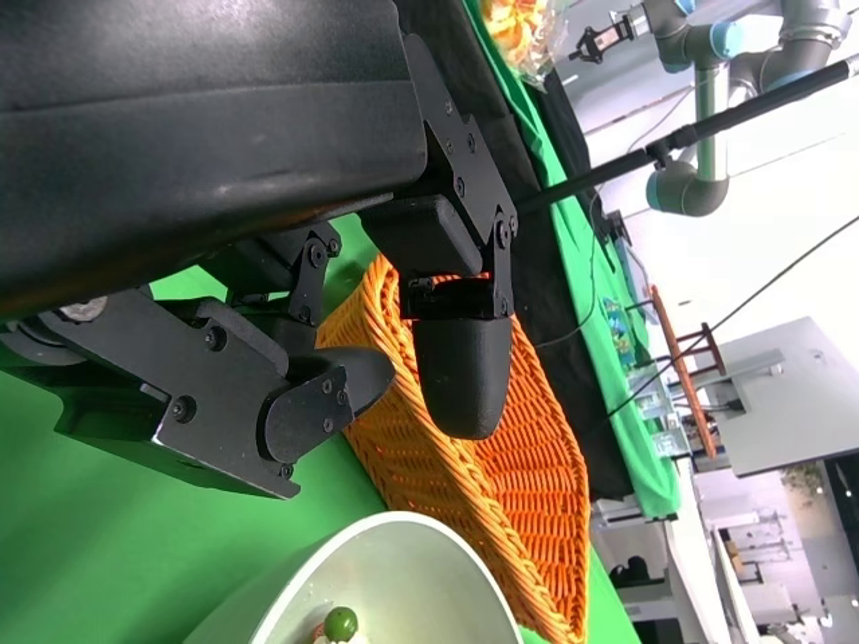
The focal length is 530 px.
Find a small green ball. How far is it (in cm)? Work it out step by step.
Position in the image: (341, 623)
Endpoints: (324, 624), (357, 624)
Size in pixels = 357 − 324 = 33 px
Actual size ≈ 1.6 cm
Depth = focal length × actual size / size in pixels = 530 × 1.6 / 33 = 25.7 cm
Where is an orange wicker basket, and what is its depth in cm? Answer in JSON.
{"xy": [512, 490], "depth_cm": 45.1}
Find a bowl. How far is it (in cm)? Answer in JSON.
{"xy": [416, 584], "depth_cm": 27.7}
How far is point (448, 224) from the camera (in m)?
0.123
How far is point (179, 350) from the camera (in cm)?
7.9
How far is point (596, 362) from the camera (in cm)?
89.7
